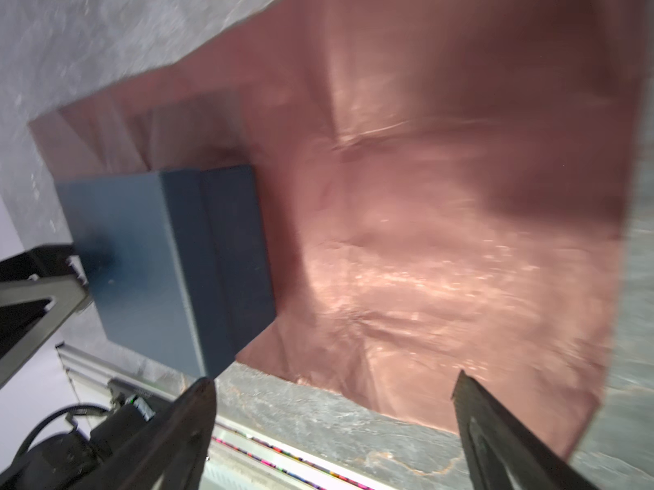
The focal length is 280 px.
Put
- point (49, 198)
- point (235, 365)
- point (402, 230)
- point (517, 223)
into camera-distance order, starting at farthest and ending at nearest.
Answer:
point (49, 198) → point (235, 365) → point (402, 230) → point (517, 223)

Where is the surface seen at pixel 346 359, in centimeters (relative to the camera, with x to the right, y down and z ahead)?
(1.6, 8.7, 22.7)

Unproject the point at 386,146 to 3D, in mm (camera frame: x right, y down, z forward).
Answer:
(36, -55, 161)

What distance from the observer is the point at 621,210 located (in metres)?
0.121

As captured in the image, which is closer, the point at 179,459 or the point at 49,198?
the point at 179,459

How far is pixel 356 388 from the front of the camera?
230 millimetres

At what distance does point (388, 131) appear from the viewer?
0.158 metres

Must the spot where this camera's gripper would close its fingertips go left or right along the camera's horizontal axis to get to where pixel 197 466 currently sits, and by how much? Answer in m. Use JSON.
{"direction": "left", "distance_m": 0.042}

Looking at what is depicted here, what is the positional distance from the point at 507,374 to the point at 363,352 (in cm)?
9.5

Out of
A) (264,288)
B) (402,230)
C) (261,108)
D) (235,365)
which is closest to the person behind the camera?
(402,230)

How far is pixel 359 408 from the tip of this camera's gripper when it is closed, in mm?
167

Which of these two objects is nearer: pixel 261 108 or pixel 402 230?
pixel 402 230

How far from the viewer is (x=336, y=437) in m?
0.262

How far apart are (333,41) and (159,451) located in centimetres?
18.7

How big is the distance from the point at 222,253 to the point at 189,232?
0.029 metres

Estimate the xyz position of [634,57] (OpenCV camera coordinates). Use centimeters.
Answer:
(12.5, -7.2, 10.5)

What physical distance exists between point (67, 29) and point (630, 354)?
494 mm

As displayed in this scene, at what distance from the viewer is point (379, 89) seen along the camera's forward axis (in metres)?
0.153

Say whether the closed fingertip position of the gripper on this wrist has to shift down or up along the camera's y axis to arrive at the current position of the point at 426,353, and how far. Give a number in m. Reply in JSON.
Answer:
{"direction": "down", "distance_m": 0.022}

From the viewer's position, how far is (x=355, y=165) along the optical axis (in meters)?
0.173

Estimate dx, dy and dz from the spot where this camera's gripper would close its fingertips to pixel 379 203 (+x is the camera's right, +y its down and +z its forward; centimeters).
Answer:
(3.2, -7.2, 7.8)

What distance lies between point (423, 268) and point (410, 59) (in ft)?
0.368

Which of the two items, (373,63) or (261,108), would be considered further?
(261,108)

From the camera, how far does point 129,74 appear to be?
24.6 cm

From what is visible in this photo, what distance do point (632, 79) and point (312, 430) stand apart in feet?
1.054

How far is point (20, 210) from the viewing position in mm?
463

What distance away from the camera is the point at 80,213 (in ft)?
0.668
